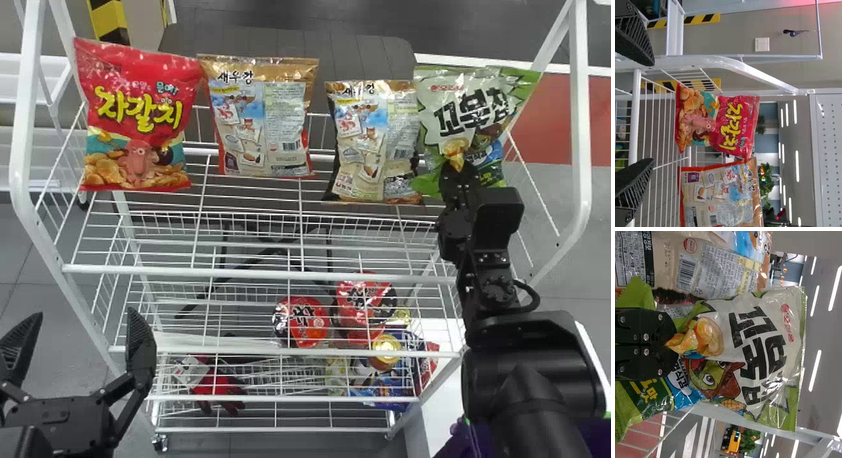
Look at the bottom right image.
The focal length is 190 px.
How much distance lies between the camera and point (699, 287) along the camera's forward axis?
0.744 feet

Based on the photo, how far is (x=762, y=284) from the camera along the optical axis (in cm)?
24.5

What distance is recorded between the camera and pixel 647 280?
0.684 ft

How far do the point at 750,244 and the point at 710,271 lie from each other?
0.058 metres

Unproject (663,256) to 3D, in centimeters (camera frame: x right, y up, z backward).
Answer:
(-7.1, 9.7, -20.8)

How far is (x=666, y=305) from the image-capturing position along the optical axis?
0.234 m

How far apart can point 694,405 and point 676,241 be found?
0.747 ft

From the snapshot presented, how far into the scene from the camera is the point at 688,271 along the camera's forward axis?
0.219 m

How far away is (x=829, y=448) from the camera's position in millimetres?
237

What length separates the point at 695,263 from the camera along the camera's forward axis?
0.216 metres

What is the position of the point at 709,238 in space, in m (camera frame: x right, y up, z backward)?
(-0.020, 0.117, -0.204)

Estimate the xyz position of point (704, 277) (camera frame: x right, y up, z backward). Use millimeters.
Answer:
(-29, 80, -223)

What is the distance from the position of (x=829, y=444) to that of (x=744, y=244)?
28.4 centimetres

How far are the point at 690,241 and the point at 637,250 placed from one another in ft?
0.180

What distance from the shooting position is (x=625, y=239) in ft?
0.612

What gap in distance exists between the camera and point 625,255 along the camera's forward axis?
19.0cm

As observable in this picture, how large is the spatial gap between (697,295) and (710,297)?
16mm

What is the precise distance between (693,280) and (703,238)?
0.046 m
